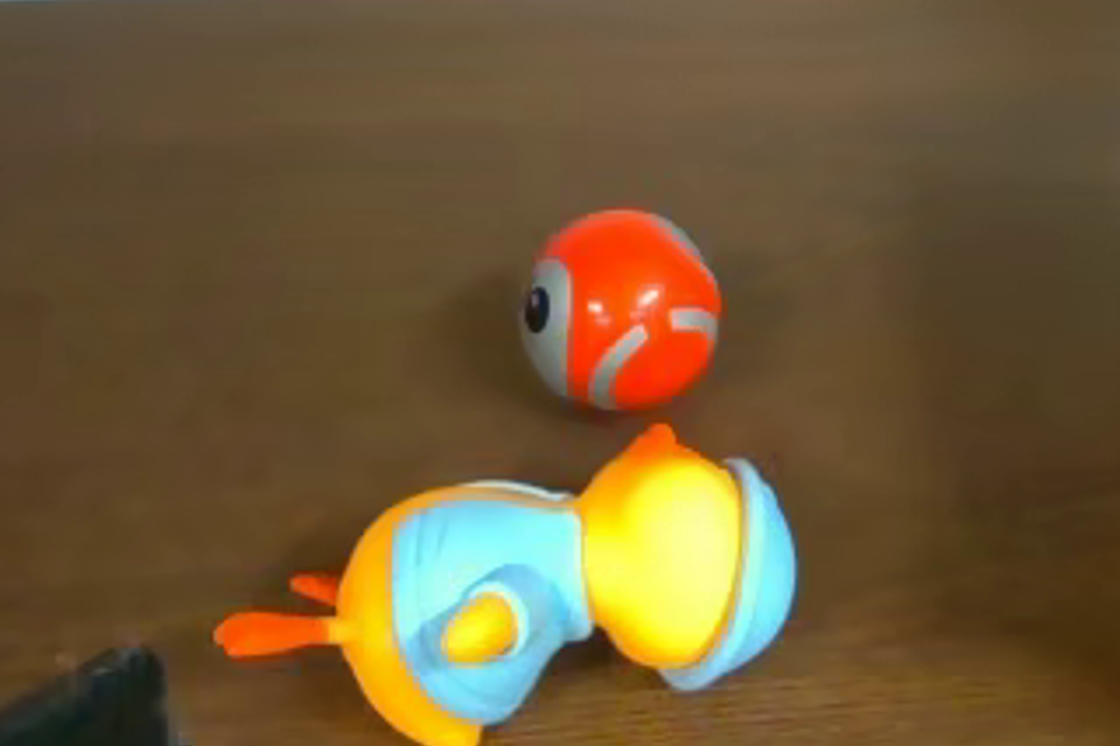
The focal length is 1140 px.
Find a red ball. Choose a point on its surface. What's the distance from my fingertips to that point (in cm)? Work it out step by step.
Where the fingertips would meet: at (720, 703), depth ~ 9.5 cm
Red ball: at (624, 299), depth ~ 31.1 cm
Forward = object depth - fingertip depth = 31.1 - 9.5 = 21.6 cm
Right of the fingertips ~ -2.8 cm
Down from the fingertips ~ -3.4 cm
Straight-line distance = sqrt(forward**2 + right**2 + down**2) = sqrt(21.6**2 + (-2.8)**2 + (-3.4)**2) = 22.0 cm
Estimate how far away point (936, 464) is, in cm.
32.9
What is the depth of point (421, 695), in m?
0.235
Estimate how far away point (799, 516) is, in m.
0.313
